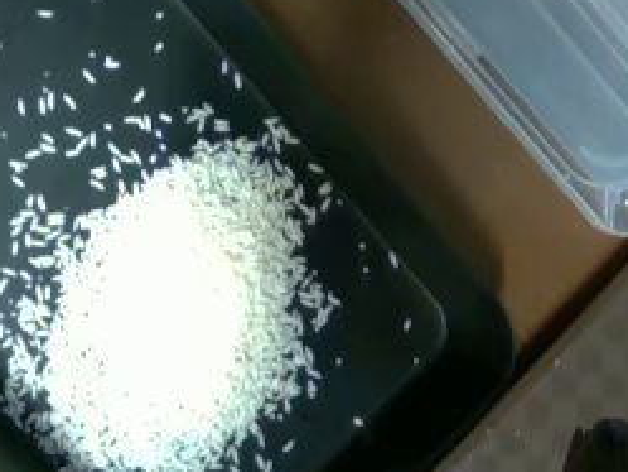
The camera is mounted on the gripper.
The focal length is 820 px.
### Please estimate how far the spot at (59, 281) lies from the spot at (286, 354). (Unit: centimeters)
About 10.1 cm apart.

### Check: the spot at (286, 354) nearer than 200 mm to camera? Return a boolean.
False

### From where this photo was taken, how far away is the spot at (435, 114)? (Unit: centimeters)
Its depth is about 37.3 cm.

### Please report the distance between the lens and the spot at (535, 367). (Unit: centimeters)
That's 38.6 cm.

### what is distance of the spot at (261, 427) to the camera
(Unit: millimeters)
352 mm.

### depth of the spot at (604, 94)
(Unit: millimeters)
Looks like 322 mm.

